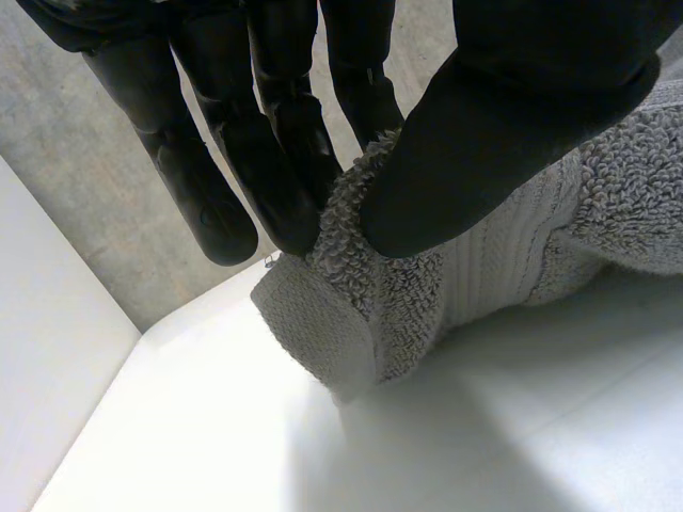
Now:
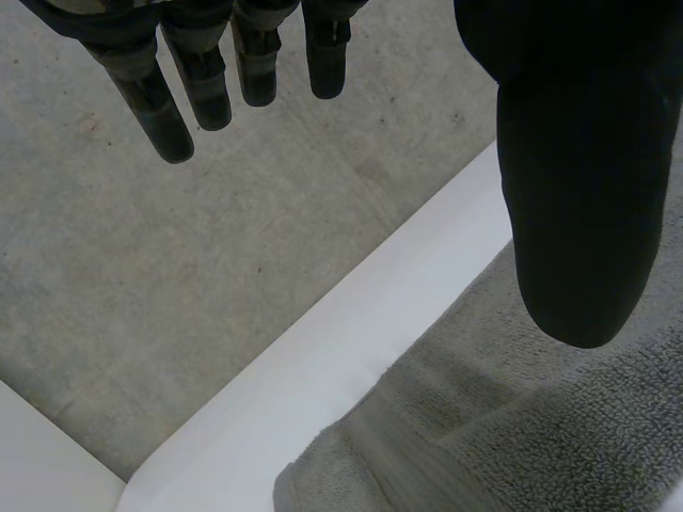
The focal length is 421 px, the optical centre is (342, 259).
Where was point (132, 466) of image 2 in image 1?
[149, 322]
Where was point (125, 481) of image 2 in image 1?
[141, 332]
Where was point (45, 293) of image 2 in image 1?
[94, 136]
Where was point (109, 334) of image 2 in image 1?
[148, 191]
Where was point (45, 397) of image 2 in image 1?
[80, 237]
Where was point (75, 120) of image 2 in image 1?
out of view
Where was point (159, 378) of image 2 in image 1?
[188, 245]
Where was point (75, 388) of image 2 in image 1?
[108, 236]
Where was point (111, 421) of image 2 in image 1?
[137, 275]
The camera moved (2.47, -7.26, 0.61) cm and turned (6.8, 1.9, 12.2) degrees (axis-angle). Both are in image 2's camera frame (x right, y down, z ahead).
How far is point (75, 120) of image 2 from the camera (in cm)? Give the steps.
Match in image 1: out of view, so can't triangulate
Estimated depth ≈ 56.8 cm
